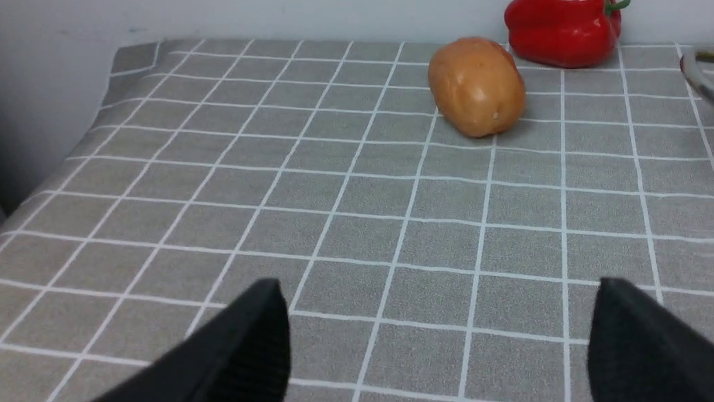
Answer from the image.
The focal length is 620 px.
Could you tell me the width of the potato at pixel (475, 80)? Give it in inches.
2 in.

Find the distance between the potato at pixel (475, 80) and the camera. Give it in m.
0.38 m.

